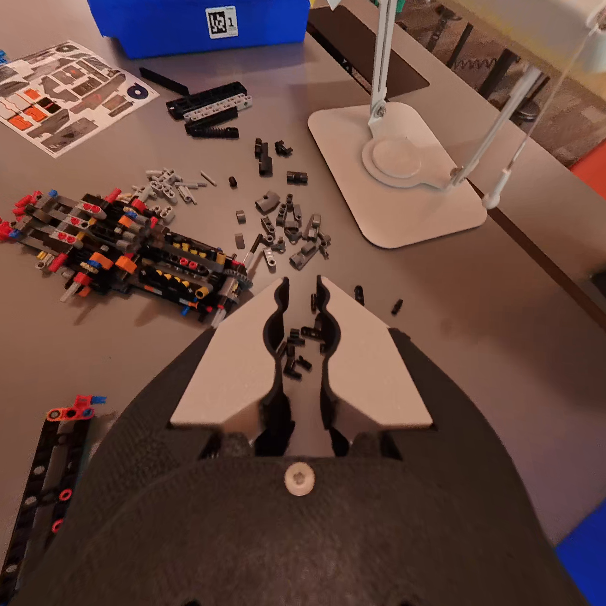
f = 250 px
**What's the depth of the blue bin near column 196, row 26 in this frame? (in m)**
0.342 m

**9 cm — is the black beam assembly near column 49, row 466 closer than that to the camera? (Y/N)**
N

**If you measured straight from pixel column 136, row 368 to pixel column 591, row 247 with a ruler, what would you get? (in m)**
0.510 m

